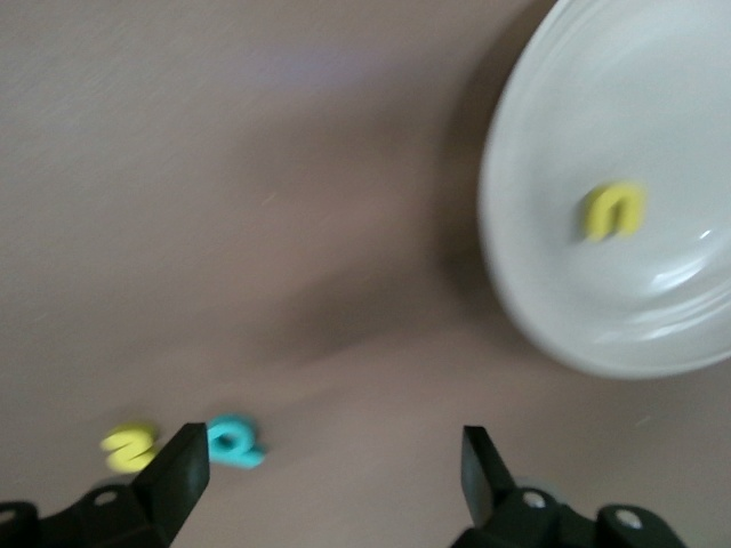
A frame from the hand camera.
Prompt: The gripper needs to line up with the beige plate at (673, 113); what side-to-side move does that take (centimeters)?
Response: That's 14.6 centimeters to the right.

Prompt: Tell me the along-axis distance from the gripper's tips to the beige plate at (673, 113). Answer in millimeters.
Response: 44 millimeters ahead.

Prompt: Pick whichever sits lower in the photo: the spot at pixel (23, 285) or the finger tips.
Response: In the photo, the finger tips appear lower than the spot at pixel (23, 285).

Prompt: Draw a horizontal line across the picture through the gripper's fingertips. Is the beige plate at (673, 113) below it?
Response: No.

